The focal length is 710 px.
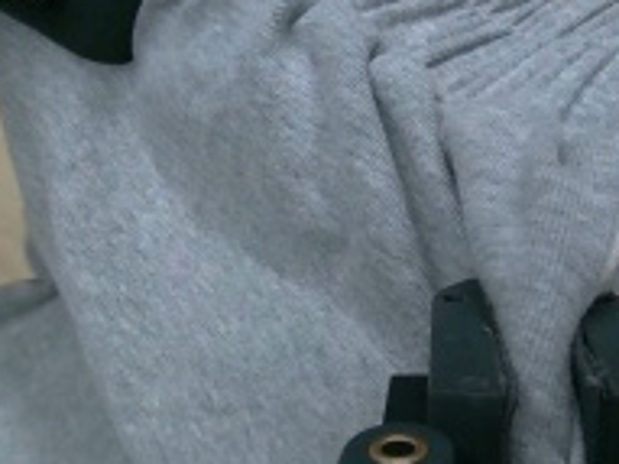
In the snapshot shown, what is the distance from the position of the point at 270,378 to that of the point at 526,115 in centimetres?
6.1

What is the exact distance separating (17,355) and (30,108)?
85 mm

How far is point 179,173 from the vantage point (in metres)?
0.162

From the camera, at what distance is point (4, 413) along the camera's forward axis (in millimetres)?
221

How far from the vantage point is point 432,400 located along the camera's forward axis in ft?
0.243

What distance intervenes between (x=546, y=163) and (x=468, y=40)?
45 millimetres

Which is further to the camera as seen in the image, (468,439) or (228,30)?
(228,30)

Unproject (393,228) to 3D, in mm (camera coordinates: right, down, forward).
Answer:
(14, -1, 112)

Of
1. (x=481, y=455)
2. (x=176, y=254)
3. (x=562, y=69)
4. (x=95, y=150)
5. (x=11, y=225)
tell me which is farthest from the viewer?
(x=11, y=225)

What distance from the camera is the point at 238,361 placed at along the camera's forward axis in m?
0.127

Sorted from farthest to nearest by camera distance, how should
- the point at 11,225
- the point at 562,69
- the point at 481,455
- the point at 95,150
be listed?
the point at 11,225, the point at 95,150, the point at 562,69, the point at 481,455

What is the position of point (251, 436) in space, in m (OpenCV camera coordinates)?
(-0.009, 0.033, 0.116)

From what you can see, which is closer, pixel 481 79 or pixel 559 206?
pixel 559 206

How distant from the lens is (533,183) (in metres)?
0.098

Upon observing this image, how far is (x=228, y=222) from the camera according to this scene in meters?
0.148

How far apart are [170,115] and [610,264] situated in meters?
0.106

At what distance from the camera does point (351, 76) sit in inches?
5.11

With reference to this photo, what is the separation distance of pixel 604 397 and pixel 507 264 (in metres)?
0.026

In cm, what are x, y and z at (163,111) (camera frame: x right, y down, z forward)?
(-3.0, -2.6, 16.6)

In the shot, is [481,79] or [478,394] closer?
[478,394]

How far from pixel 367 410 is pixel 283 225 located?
0.040m

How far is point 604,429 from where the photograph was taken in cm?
7.0

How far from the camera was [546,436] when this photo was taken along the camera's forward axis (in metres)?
0.080
